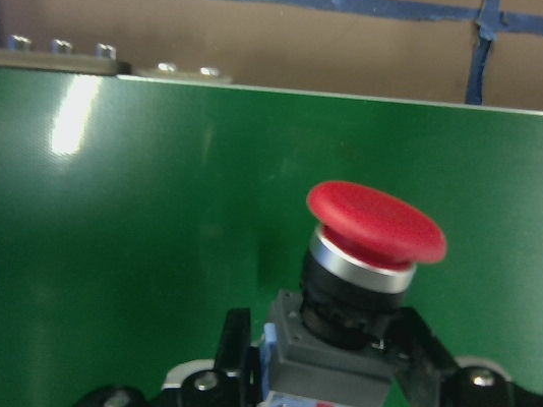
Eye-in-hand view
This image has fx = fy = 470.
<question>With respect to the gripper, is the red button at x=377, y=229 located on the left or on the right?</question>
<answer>right</answer>
